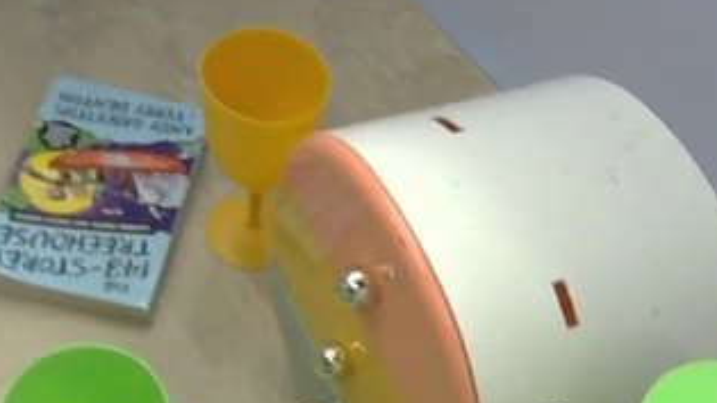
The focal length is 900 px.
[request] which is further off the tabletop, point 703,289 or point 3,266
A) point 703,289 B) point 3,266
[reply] A
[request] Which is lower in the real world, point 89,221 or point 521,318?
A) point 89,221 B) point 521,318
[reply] A
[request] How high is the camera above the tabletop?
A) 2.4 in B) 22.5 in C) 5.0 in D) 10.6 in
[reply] B
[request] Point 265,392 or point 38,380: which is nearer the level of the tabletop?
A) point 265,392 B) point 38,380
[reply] A
